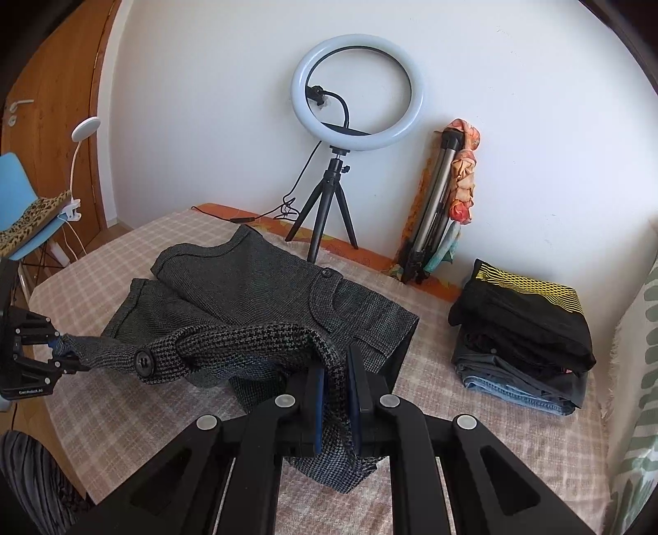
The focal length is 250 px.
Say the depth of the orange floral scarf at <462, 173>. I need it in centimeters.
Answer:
Roughly 36.9 centimeters.
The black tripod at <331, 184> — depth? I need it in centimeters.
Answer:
Depth: 46.8 centimeters.
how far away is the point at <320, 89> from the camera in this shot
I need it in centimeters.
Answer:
I'd estimate 41.7 centimeters.
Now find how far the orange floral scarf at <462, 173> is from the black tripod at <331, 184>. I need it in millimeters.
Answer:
Roughly 247 millimeters.
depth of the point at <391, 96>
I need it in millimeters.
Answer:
Its depth is about 394 millimeters.
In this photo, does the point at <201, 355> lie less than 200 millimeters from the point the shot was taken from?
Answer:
Yes
